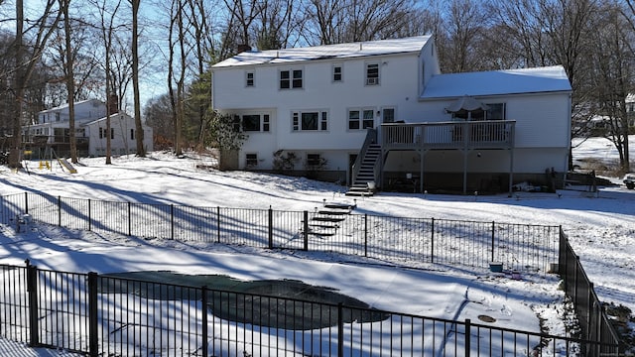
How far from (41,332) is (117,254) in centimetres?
637

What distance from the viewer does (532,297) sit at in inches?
367

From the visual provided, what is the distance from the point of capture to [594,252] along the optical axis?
12.5 metres

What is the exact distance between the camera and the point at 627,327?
22.9 feet

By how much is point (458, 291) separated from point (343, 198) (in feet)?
35.0

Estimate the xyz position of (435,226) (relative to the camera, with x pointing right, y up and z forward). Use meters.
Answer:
(3.81, -1.56, 15.05)

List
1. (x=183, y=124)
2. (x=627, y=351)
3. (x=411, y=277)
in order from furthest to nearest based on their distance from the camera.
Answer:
(x=183, y=124) > (x=411, y=277) > (x=627, y=351)

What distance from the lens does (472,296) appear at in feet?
30.9

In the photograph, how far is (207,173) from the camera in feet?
93.2

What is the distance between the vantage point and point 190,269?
1153cm

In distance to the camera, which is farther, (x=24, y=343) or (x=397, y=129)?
(x=397, y=129)

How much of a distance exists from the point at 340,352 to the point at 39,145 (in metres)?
57.0

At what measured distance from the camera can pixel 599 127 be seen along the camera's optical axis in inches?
1732

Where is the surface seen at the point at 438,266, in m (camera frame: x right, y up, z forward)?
(3.11, -2.27, 11.98)

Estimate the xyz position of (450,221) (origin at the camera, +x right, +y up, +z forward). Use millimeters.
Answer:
(4324, -1399, 15039)

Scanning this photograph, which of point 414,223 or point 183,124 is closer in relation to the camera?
point 414,223

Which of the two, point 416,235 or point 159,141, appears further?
point 159,141

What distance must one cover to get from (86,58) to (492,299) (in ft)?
127

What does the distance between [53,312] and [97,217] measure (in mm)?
10135

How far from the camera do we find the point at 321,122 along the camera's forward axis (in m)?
27.8

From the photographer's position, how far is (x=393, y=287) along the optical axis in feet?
33.1

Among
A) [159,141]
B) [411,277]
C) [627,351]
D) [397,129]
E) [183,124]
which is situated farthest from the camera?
[159,141]

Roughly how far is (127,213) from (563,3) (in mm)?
37787
